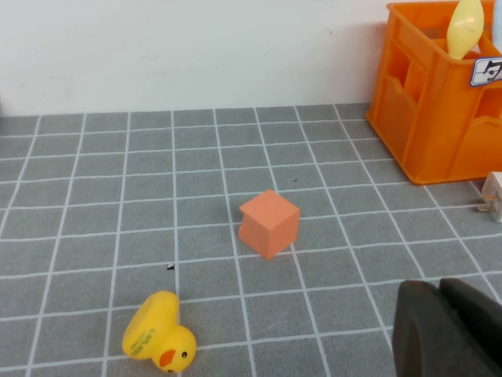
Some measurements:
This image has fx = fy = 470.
the orange cube width - 5.5 cm
camera proximity the spoon vs the orange cube - the orange cube
object width the duck - 4.5 cm
the duck distance from lens - 29.6 cm
